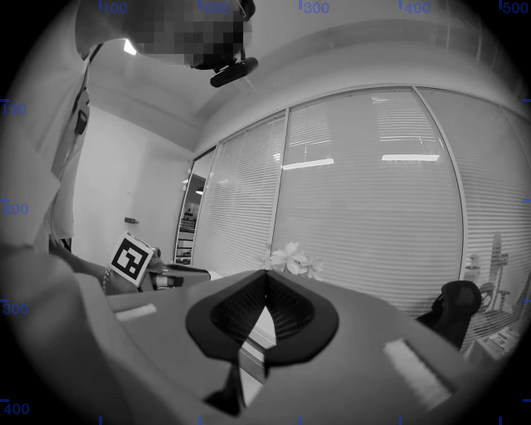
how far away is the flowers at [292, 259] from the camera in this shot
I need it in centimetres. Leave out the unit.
24.7

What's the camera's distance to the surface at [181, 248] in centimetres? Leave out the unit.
238.8

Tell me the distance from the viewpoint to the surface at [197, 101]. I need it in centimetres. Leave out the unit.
180.7

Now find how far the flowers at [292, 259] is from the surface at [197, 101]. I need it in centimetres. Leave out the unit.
305.2

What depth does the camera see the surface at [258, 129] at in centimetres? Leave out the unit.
117.6

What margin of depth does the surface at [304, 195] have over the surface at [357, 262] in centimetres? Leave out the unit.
24.0

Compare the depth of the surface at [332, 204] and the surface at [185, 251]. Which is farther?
surface at [185, 251]

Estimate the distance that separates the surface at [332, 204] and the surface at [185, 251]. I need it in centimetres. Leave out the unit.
300.7

